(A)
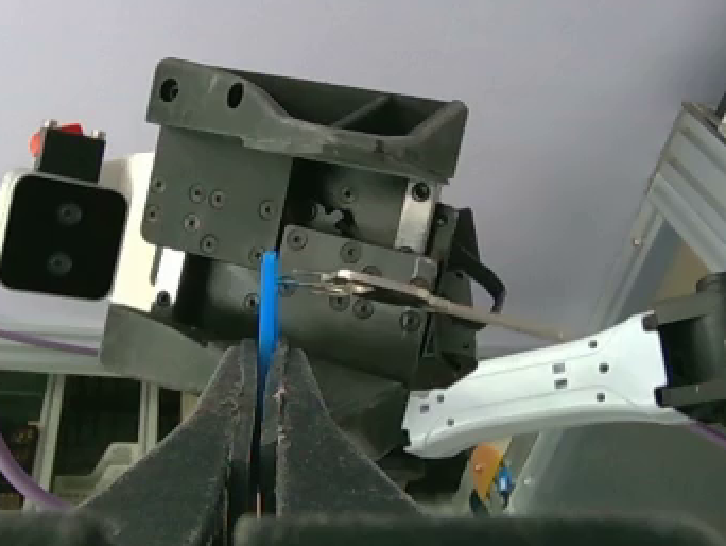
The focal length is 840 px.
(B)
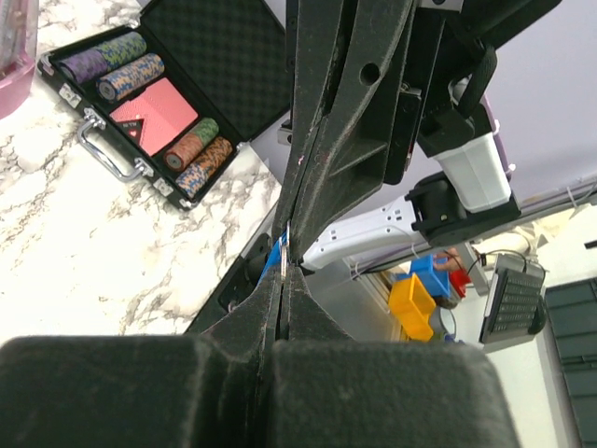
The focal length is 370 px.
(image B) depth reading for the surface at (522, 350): 233.6 cm
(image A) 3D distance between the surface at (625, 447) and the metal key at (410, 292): 64.3 cm
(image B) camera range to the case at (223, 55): 69.4 cm
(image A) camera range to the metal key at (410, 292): 24.5 cm
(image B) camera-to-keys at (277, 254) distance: 14.9 cm
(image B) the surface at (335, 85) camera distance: 16.1 cm
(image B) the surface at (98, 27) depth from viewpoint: 63.7 cm
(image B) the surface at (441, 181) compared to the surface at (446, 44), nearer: the surface at (446, 44)
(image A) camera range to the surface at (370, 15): 65.7 cm
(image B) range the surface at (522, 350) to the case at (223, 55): 254.0 cm
